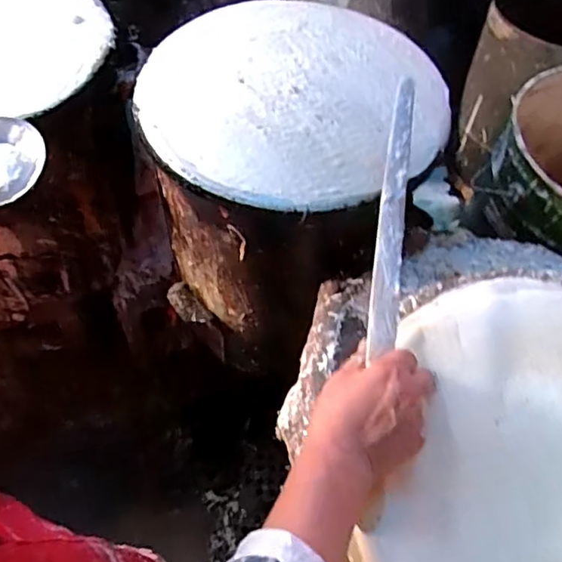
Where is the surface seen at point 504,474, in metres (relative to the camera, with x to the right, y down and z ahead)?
(0.188, 0.162, 0.514)

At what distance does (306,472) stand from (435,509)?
0.137m

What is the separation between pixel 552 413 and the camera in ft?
1.789

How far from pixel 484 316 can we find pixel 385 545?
0.235 metres

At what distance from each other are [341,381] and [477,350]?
15.8cm

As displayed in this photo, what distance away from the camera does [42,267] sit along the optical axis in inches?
37.25

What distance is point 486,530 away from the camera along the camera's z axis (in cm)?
49.4

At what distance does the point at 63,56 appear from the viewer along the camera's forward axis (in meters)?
0.807

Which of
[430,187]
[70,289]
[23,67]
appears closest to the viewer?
[23,67]

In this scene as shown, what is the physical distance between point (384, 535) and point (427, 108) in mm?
487

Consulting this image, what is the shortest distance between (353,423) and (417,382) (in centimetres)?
7.5

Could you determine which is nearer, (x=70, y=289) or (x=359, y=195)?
(x=359, y=195)

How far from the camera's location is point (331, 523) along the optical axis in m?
0.412

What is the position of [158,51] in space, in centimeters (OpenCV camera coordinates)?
(-16.8, -31.4, 77.7)

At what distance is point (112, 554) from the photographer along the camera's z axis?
0.575 meters

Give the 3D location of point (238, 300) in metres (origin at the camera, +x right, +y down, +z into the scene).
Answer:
(-0.062, 0.027, 0.838)

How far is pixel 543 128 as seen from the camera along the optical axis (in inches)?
39.26

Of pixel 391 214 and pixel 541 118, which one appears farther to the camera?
pixel 541 118

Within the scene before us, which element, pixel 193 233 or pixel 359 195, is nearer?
pixel 359 195

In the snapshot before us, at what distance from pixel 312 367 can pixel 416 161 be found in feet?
0.850

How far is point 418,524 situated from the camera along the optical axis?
1.599 feet

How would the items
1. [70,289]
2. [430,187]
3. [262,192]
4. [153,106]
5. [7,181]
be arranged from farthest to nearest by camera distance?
[430,187]
[70,289]
[153,106]
[262,192]
[7,181]

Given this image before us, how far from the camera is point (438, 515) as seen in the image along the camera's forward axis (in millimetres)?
493
